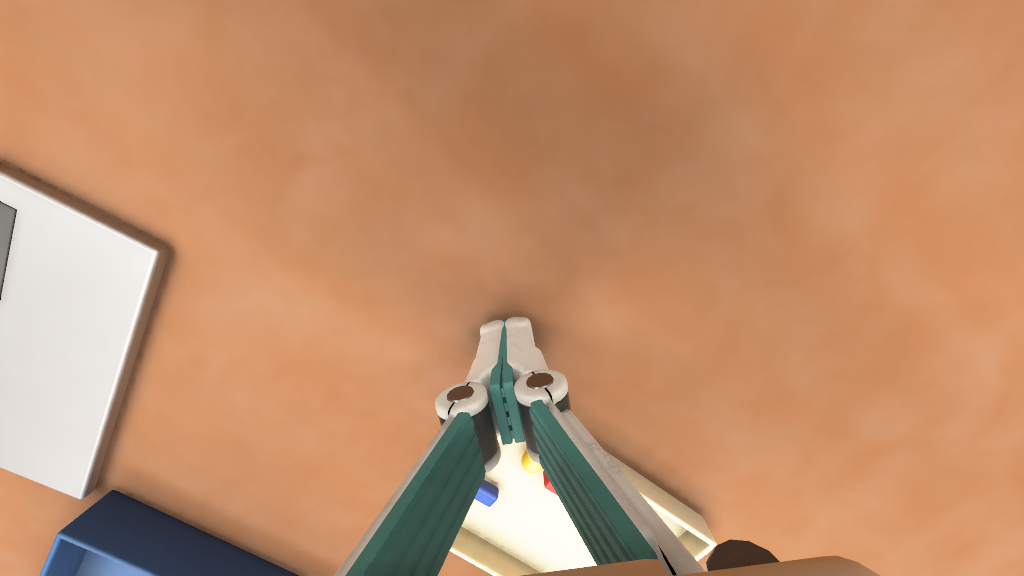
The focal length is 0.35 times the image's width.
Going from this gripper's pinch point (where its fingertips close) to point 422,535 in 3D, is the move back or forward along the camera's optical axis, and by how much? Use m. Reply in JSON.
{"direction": "back", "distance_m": 0.083}

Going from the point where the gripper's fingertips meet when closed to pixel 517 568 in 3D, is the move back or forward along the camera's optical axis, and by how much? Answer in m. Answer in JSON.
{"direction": "forward", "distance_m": 0.047}

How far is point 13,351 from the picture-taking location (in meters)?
0.180

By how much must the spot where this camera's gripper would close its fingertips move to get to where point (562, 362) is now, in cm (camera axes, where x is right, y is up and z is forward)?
(2.6, -0.6, 1.7)

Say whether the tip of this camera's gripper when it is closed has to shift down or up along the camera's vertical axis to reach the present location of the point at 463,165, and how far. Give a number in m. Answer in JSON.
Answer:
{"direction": "up", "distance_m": 0.082}

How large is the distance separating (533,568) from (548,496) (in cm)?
5.3

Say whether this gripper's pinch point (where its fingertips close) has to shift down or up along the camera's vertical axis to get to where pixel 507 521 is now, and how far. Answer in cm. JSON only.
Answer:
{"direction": "down", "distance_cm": 10.0}

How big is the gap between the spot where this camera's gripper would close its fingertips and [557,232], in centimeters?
5.9

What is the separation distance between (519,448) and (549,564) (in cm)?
8.3

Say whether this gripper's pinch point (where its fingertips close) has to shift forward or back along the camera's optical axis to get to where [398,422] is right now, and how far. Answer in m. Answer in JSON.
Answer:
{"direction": "forward", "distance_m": 0.029}

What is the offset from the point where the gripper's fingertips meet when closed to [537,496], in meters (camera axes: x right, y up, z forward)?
(0.015, -0.083, 0.038)

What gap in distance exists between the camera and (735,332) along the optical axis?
0.595 feet

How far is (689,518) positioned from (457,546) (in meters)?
0.123

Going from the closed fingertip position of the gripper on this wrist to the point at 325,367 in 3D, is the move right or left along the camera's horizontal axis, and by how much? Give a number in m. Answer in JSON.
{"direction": "left", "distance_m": 0.091}

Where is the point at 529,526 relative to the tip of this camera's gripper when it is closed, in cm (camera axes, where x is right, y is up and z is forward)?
(1.1, -10.3, 4.5)

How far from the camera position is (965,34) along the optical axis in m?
0.144

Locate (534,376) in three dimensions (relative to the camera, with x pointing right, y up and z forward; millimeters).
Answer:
(7, -28, 123)

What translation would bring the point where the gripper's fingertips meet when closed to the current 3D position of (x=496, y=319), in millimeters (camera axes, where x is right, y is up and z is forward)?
(-6, 16, 11)

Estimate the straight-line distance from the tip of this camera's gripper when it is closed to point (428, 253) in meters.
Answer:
0.059

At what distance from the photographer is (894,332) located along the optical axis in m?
0.180
